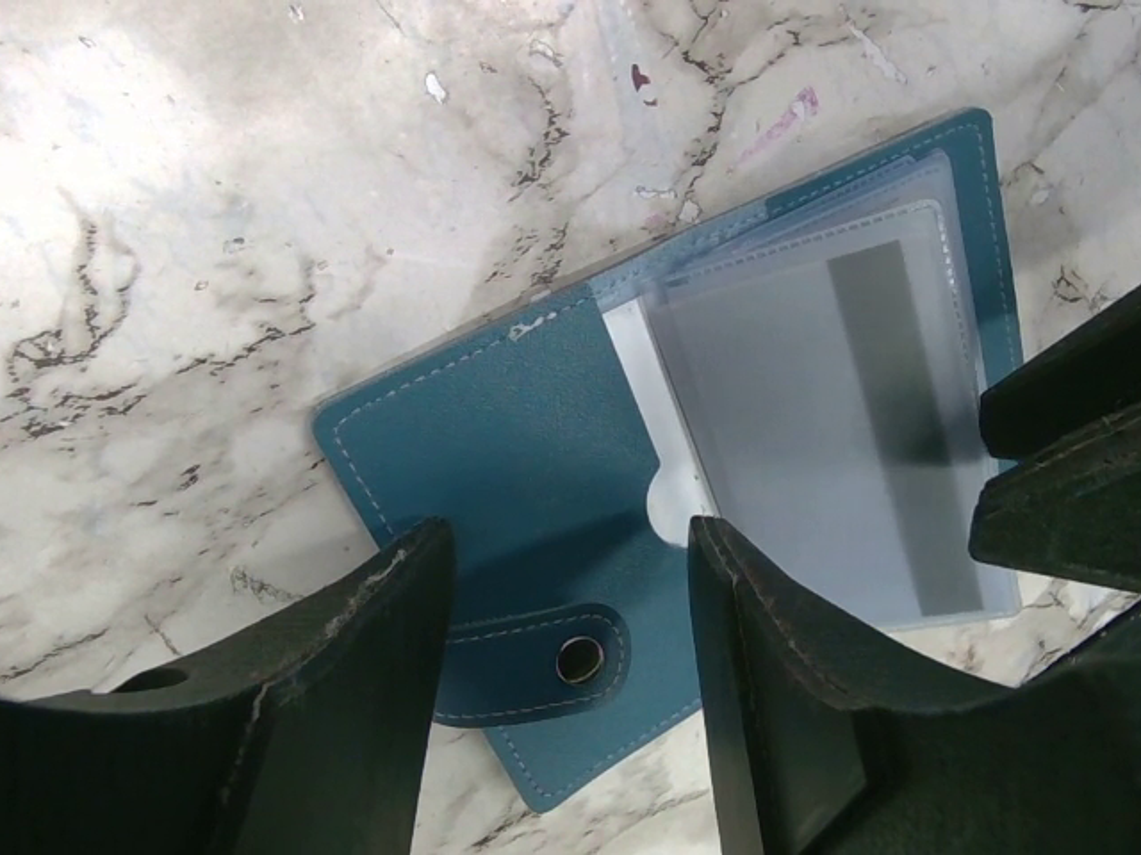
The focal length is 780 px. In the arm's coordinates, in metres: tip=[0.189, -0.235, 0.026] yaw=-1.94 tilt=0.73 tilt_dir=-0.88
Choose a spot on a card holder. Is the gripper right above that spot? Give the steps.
Card holder: pixel (496, 437)
Going straight down, the gripper lands at: (555, 517)
Error right in the image ~ -0.012 m
Error up in the image ~ 0.018 m
Image right, in the arm's axes = (cos(yaw), sin(yaw)) = (cos(-1.94), sin(-1.94)) = (-0.361, -0.933)
Image up, in the arm's axes = (-sin(yaw), cos(yaw)) = (0.933, -0.361)
Move = error right * image right + error up * image up = -0.012 * (-0.361, -0.933) + 0.018 * (0.933, -0.361) = (0.021, 0.005) m
New position = tip + move = (0.189, -0.235) + (0.021, 0.005) = (0.210, -0.230) m
Distance to move = sqrt(0.021**2 + 0.005**2) = 0.022 m
Lined up (within 0.02 m)? 0.022 >= 0.02, so no
